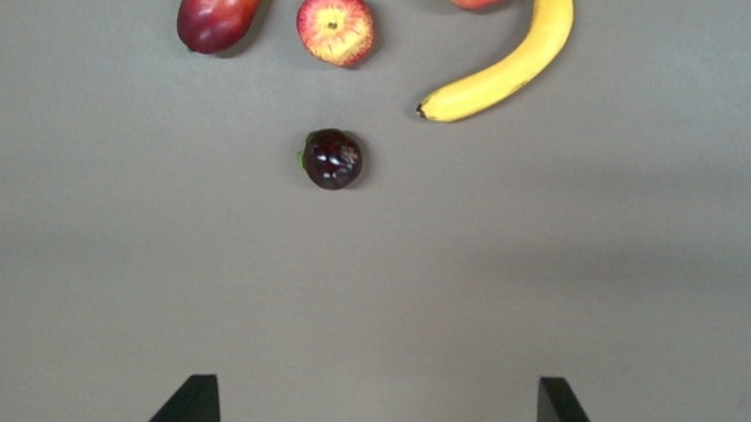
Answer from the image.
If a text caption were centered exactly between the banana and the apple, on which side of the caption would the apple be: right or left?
left
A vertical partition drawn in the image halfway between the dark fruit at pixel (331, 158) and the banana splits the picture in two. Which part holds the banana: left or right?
right
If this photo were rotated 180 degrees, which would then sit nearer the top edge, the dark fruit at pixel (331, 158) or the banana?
the dark fruit
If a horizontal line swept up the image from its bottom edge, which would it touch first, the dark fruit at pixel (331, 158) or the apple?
the dark fruit
